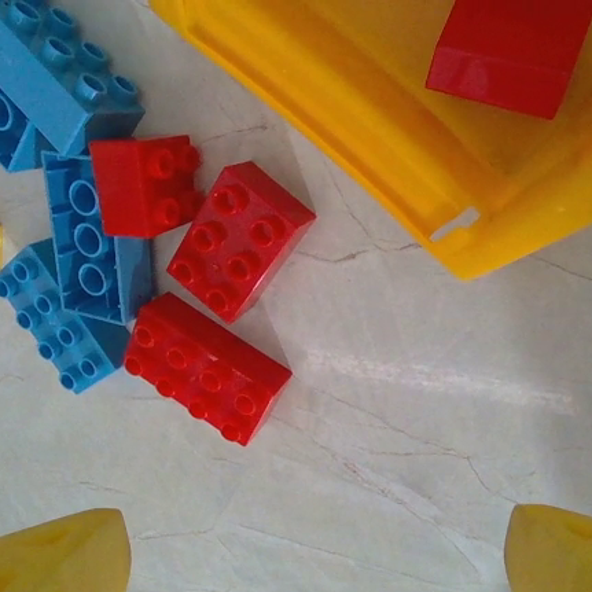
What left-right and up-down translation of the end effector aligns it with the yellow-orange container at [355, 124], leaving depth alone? right 0.010 metres; up 0.060 metres
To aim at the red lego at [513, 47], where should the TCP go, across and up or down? right 0.047 metres; up 0.077 metres
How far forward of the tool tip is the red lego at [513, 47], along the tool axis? 0.075 metres
